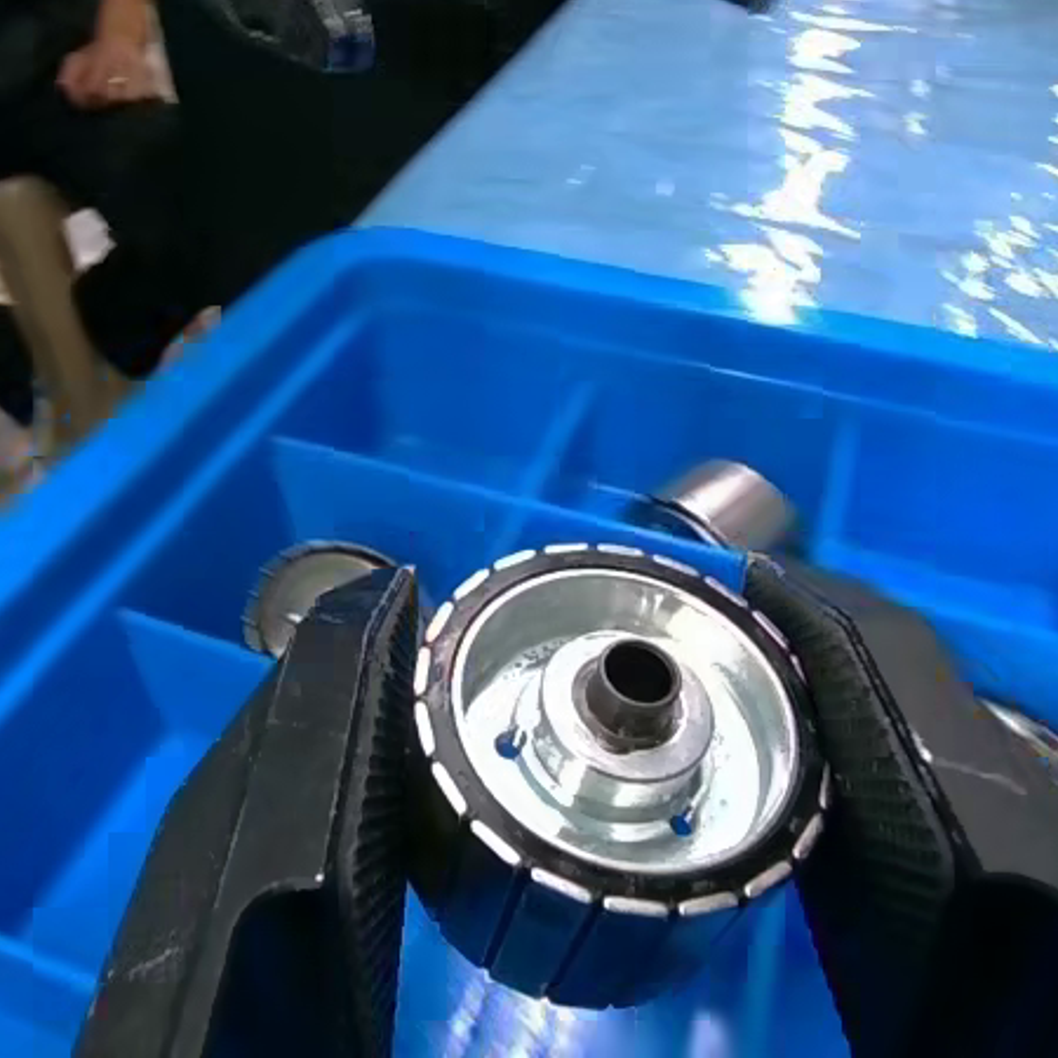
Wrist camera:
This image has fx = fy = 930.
Could you tell me whether the roller would fit into a gap 0.65 inches wide? Reply YES or NO.
Answer: NO
For this photo, is the roller or the person closer to the camera?
Answer: roller
